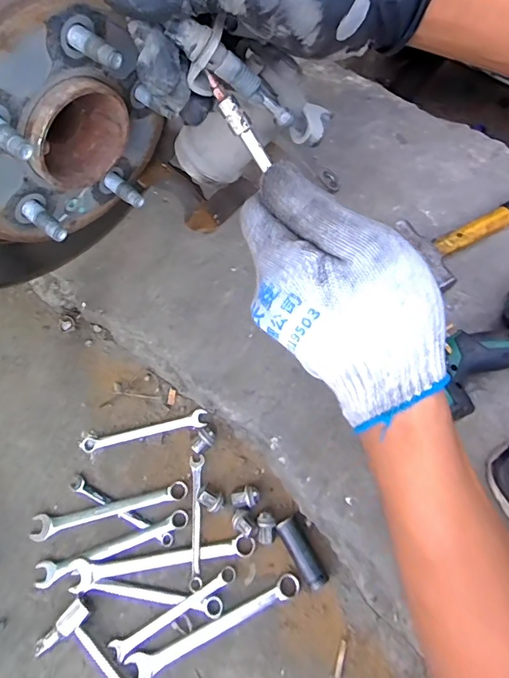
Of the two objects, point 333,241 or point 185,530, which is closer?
point 333,241

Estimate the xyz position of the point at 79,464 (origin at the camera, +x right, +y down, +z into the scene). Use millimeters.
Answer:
(-242, 170, 641)

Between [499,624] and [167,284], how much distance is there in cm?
54.1

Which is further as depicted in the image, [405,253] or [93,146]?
[93,146]

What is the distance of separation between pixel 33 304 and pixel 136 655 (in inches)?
19.31

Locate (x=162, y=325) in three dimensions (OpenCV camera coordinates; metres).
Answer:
(-0.135, -0.022, 0.666)

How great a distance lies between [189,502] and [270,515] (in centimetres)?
10.6

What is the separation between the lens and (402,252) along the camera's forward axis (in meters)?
0.228

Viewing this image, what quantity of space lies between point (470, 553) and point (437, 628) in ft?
0.169

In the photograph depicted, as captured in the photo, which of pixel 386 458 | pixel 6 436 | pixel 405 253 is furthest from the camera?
pixel 6 436

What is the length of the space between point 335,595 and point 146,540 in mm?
243

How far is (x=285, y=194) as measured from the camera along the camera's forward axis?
0.238m

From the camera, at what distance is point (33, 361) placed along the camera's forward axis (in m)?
0.688

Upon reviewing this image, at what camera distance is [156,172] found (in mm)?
373

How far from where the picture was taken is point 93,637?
572mm

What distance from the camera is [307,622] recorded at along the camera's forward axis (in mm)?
609

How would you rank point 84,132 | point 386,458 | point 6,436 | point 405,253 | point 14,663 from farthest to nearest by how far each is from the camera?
point 6,436, point 14,663, point 84,132, point 386,458, point 405,253

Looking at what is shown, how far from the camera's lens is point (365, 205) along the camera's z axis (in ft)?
2.374

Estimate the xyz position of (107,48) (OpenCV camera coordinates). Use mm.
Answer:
(-76, -150, 218)

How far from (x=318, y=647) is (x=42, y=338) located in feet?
1.811

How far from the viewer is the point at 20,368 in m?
0.682

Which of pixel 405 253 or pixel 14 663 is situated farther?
pixel 14 663

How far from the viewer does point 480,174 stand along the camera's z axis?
29.78 inches
